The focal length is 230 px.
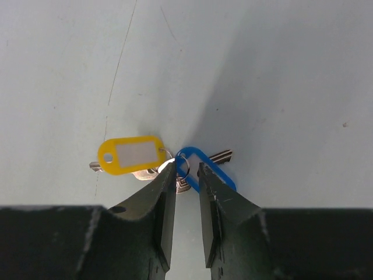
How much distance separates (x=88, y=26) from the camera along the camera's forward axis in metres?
0.176

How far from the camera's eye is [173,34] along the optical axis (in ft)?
0.527

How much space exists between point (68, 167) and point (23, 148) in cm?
5.0

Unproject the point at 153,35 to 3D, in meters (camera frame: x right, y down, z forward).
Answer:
(-0.025, -0.077, 0.164)

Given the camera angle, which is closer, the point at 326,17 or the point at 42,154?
the point at 326,17

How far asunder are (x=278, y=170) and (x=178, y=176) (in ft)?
0.220

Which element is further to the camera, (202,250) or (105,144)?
(202,250)

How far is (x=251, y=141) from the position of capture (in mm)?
153

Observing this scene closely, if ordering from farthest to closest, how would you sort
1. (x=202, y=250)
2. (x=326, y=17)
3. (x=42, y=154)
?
(x=42, y=154) > (x=202, y=250) > (x=326, y=17)

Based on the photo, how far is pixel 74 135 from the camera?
0.186 meters

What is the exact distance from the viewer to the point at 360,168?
0.139 metres

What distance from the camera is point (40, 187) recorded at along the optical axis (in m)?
0.198

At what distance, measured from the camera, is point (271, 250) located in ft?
0.101

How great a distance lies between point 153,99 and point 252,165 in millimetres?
85

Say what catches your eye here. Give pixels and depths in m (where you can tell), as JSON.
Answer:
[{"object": "thin wire ring", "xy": [188, 169]}, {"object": "yellow plastic tag", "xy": [131, 155], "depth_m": 0.149}, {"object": "keys", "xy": [149, 174], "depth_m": 0.167}]

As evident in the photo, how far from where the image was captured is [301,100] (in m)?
0.144

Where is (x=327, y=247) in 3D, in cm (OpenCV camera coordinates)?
(1.9, 1.4, 3.1)

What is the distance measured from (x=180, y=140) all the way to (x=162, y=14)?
91mm
